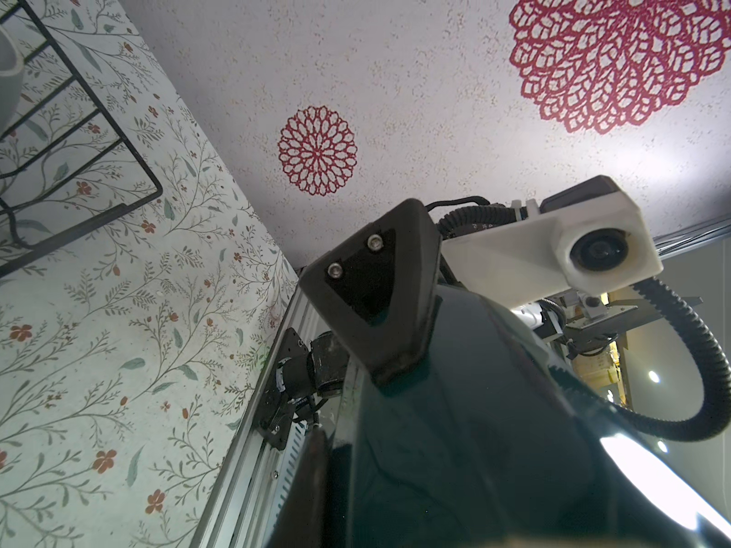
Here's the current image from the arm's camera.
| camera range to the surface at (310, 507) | 6.1 centimeters |
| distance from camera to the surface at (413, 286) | 10.3 centimeters |
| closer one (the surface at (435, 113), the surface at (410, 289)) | the surface at (410, 289) |
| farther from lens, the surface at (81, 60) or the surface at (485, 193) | the surface at (485, 193) |
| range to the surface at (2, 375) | 21.3 centimeters |
